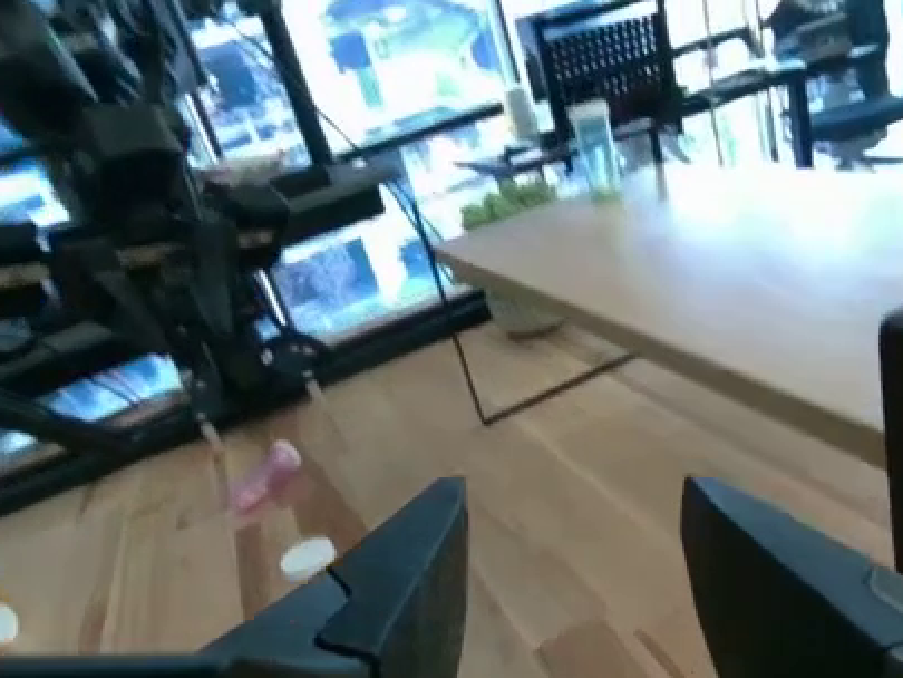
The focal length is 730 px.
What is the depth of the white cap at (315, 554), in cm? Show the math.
Actual size ≈ 2.7 cm
Edges: (283, 572), (333, 544)
Size in the image = √((333 - 283)² + (572 - 544)²) = 57 px
Distance = focal length · actual size / size in the image = 730 · 2.7 / 57 = 34.6 cm
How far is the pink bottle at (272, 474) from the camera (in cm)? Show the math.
Actual size ≈ 6.5 cm
Edges: (238, 513), (295, 448)
Size in the image = √((295 - 238)² + (513 - 448)²) = 86 px
Distance = focal length · actual size / size in the image = 730 · 6.5 / 86 = 55.2 cm
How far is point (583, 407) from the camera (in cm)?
55.1
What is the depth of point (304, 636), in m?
0.060
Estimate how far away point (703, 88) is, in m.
2.646
